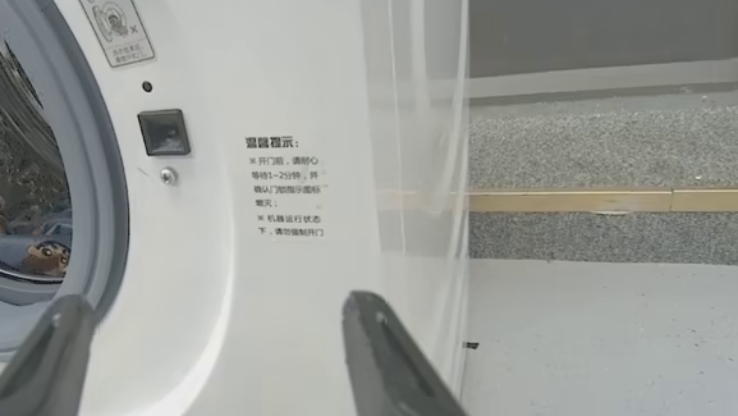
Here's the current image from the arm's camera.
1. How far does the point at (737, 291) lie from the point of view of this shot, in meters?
Roughly 0.936 m.
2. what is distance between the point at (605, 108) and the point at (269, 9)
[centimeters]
100.4 cm or so.
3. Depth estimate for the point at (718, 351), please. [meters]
Roughly 0.838 m.
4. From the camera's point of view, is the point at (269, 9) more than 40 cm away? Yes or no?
No.
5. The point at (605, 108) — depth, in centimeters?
Roughly 114.8 cm from the viewpoint.
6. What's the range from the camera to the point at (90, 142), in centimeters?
I'd estimate 29.5 cm.
